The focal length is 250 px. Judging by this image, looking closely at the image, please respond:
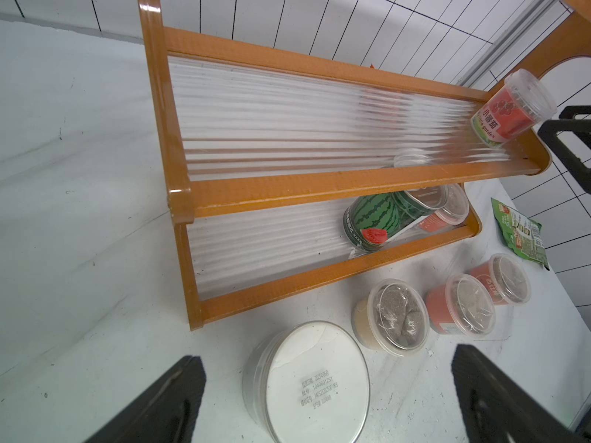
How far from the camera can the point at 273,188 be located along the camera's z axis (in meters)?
0.16

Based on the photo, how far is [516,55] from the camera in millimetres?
589

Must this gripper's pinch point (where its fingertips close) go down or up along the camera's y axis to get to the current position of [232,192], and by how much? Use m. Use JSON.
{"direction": "up", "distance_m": 0.067}

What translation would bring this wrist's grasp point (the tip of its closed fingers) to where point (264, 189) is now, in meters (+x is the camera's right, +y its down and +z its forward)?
(-0.026, -0.069, 0.066)

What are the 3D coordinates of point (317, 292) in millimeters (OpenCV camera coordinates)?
(30, 85, 313)

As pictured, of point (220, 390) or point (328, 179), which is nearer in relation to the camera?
point (328, 179)

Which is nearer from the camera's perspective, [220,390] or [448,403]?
[220,390]

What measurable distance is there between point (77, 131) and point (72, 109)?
0.107ft

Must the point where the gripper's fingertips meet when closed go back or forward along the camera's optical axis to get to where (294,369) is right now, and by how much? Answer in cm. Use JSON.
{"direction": "forward", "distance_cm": 8.4}

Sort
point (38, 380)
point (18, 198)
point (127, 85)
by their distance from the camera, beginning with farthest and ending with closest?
1. point (127, 85)
2. point (18, 198)
3. point (38, 380)

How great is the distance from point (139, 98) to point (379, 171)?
330 millimetres

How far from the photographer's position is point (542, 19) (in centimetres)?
53.7

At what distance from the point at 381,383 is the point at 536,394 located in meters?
0.30

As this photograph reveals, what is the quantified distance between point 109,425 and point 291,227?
0.28 m

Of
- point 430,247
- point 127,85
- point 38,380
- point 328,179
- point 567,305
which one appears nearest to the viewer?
point 328,179

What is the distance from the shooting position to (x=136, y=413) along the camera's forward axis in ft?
0.22

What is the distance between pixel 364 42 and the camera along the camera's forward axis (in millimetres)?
519

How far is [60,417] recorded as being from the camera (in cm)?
20.3

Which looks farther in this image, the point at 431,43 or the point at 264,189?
the point at 431,43

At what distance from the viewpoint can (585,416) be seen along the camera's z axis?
379mm

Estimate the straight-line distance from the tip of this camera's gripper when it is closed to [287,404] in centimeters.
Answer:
9.8

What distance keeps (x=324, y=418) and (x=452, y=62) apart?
2.641ft

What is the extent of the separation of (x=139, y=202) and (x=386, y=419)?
36.4cm

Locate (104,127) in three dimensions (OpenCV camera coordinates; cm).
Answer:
(-22.4, -10.4, 31.3)

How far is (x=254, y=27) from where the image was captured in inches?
16.86

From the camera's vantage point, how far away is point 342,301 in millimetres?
320

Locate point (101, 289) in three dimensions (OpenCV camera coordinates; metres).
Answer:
(-0.180, 0.060, 0.246)
